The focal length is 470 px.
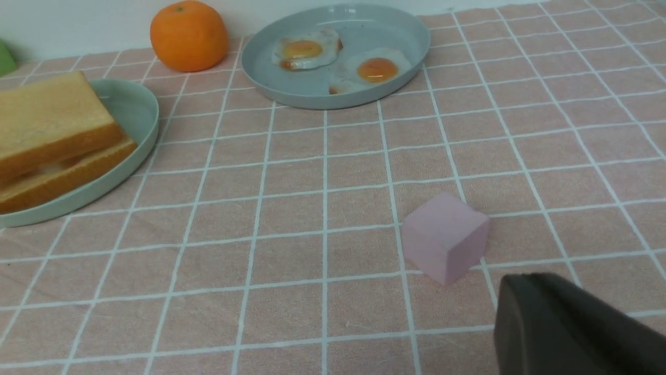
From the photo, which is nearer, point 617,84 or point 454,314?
point 454,314

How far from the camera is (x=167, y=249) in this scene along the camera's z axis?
1.051ft

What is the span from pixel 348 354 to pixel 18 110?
13.00 inches

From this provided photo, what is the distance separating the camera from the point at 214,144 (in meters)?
0.403

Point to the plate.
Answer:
[143,111]

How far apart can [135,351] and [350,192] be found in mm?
170

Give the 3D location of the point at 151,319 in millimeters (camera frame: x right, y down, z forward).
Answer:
(-114, 73, 281)

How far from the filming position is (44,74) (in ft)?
1.745

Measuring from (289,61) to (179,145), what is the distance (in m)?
0.143

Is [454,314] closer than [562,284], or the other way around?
[562,284]

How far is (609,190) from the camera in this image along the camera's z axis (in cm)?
31.8

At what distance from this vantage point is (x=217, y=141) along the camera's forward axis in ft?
1.330

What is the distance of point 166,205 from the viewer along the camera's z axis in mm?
352

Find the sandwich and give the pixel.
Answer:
(52,125)

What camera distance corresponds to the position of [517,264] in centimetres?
28.3

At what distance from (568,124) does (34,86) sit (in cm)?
44.4

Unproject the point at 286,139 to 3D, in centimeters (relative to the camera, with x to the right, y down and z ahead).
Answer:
(-4.8, -4.8, 39.8)

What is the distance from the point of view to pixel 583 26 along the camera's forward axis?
1.591ft

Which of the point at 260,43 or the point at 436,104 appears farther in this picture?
the point at 260,43
